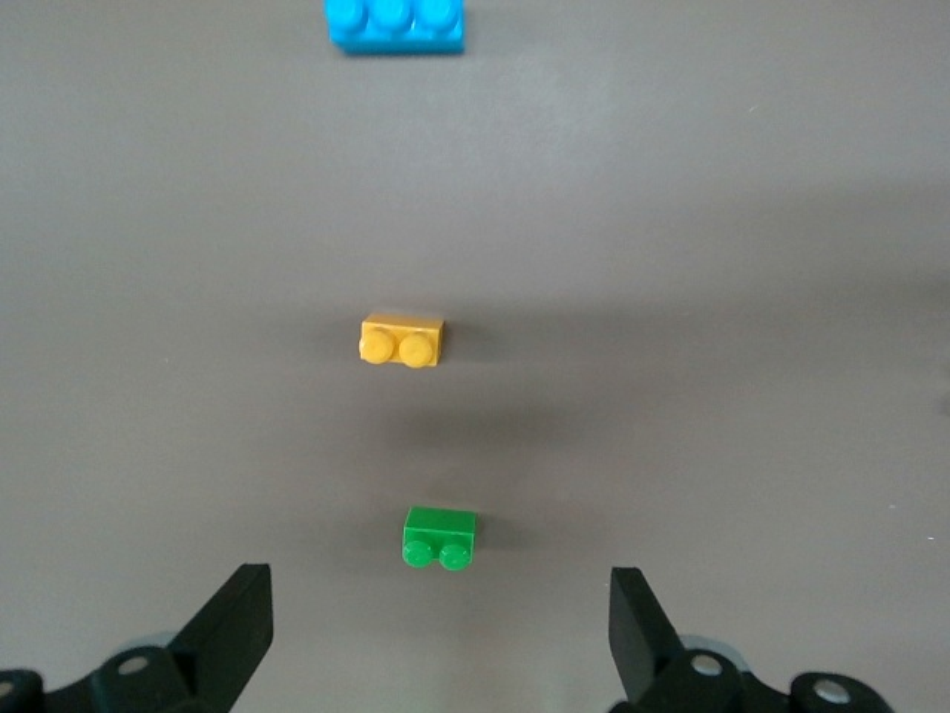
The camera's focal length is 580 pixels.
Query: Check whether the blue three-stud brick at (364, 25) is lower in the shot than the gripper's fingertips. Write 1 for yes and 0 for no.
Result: 0
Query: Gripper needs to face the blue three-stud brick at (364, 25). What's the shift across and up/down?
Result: left 7.1 centimeters, up 27.8 centimeters
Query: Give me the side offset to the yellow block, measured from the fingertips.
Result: left 6.0 centimeters
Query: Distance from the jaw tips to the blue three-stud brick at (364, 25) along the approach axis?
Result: 26.3 centimeters
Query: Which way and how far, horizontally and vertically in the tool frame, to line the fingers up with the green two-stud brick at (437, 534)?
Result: left 2.8 centimeters, down 11.9 centimeters
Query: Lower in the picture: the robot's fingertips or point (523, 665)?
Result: point (523, 665)
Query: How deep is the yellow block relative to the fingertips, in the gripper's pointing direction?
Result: 29.5 centimeters
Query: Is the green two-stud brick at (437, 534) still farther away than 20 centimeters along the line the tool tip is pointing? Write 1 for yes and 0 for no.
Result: 1
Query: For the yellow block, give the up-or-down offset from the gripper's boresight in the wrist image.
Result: up 5.6 centimeters
